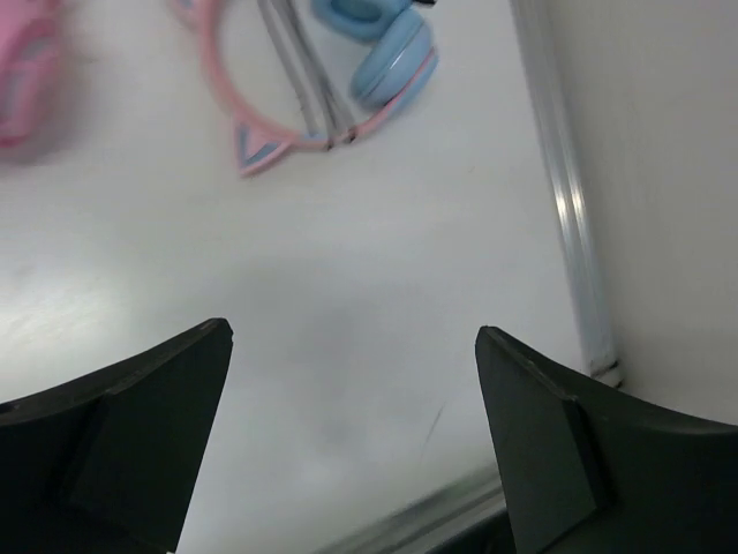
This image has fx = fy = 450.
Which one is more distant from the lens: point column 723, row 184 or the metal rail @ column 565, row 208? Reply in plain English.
From the camera's viewpoint, the farther of point column 723, row 184 and the metal rail @ column 565, row 208 is the metal rail @ column 565, row 208.
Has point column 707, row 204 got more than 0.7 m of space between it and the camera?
No
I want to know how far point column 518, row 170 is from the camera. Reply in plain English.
The distance from the camera to point column 518, row 170 comes out to 0.53 m.
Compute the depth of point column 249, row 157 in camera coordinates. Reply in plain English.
The camera is separated from point column 249, row 157 by 0.39 m.
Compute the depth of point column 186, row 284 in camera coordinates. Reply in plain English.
The camera is separated from point column 186, row 284 by 0.37 m.
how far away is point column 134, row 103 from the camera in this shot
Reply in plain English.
The estimated depth of point column 134, row 103 from the camera is 0.36 m.
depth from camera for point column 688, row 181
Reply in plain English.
Looking through the camera, point column 688, row 181 is about 0.50 m away.
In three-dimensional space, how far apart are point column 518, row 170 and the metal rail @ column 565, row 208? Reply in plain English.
Straight-line distance, point column 518, row 170 to the metal rail @ column 565, row 208: 0.09 m.
